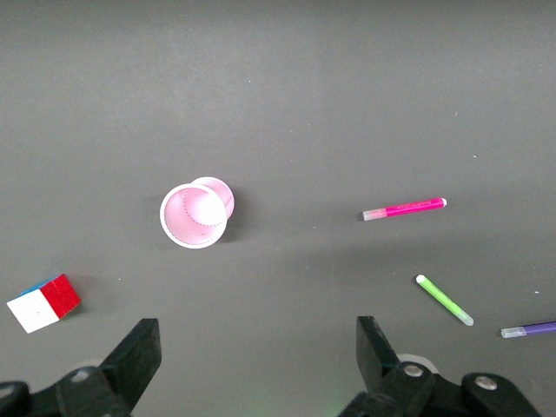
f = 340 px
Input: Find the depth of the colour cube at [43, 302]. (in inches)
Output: Approx. 20.7 inches.
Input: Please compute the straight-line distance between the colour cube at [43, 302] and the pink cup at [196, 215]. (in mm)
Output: Approx. 276 millimeters.
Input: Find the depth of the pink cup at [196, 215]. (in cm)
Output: Approx. 54.4 centimeters.
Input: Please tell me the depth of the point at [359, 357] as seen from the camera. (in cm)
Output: Approx. 14.5 centimeters.
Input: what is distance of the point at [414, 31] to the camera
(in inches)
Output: Approx. 19.0 inches.
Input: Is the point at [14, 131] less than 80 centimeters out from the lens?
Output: Yes.
